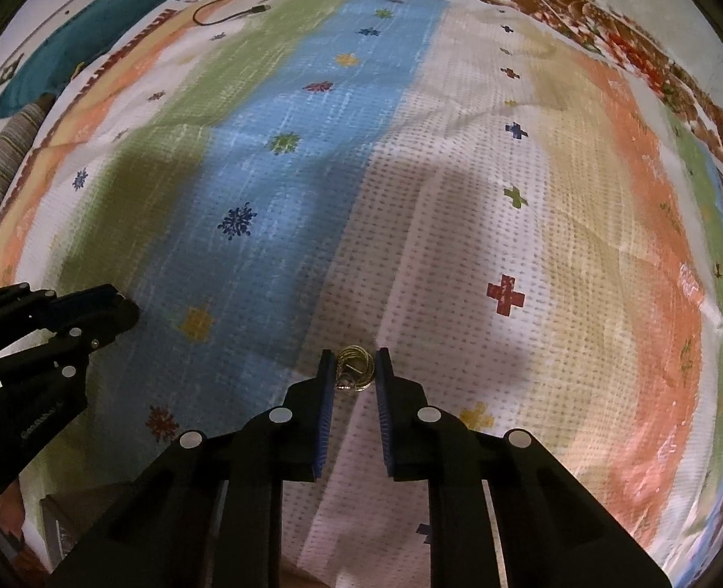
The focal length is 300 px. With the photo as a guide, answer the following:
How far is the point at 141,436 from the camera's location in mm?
112

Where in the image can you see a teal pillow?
(68, 38)

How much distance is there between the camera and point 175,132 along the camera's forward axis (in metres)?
0.162

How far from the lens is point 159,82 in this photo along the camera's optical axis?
0.196 meters

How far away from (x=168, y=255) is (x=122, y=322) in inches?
1.85

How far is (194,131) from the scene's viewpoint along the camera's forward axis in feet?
0.532

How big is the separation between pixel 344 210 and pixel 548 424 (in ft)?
0.477

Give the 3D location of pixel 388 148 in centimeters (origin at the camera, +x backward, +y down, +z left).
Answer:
(-15.1, -8.2, -1.5)

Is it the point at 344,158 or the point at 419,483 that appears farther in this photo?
the point at 344,158

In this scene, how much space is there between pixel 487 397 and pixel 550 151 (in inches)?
6.32

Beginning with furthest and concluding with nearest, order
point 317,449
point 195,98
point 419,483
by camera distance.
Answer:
point 195,98
point 419,483
point 317,449

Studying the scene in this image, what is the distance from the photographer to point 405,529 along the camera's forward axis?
3.94 inches

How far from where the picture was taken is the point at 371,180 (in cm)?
14.6

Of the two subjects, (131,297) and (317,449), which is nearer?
(317,449)

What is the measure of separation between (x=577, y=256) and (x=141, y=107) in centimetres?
37.9

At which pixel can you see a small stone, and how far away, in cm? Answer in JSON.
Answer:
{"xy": [354, 367], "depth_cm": 12.2}

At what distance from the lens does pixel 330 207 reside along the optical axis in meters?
0.143

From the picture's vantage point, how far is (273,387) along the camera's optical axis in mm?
121

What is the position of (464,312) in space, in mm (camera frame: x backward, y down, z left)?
(-126, 8, -46)
